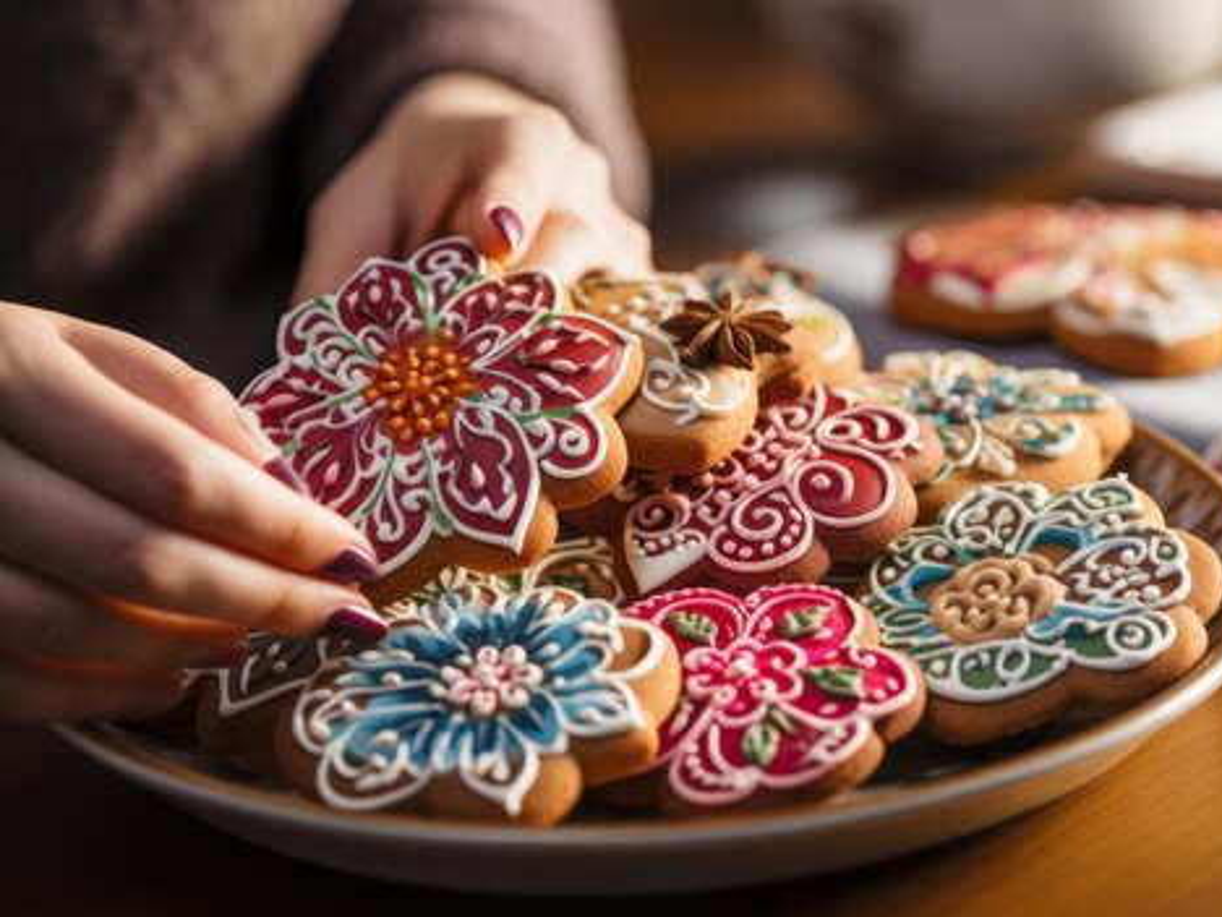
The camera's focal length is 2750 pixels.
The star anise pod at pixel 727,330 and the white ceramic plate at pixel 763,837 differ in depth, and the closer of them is the white ceramic plate.
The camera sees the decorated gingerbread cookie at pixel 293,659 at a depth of 60.2 centimetres.
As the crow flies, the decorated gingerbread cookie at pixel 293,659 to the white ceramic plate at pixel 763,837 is 12.7 centimetres.
